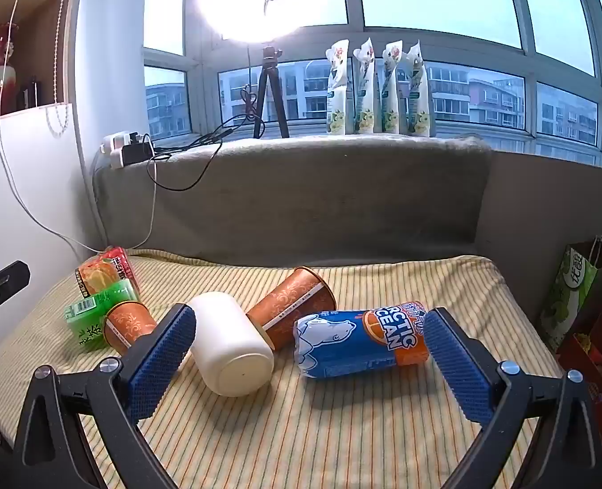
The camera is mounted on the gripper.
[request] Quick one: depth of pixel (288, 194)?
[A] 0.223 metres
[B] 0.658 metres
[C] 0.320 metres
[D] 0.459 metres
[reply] [D] 0.459 metres
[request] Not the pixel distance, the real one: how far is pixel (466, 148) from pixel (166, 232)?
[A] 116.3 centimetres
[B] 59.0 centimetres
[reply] [B] 59.0 centimetres
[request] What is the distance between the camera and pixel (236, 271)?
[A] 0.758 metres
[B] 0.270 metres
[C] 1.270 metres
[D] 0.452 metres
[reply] [D] 0.452 metres
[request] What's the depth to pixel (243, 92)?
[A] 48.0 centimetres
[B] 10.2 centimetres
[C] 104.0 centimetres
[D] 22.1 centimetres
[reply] [A] 48.0 centimetres
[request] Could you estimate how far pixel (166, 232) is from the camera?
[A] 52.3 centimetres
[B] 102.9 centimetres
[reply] [A] 52.3 centimetres
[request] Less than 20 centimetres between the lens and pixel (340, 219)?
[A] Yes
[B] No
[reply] [B] No
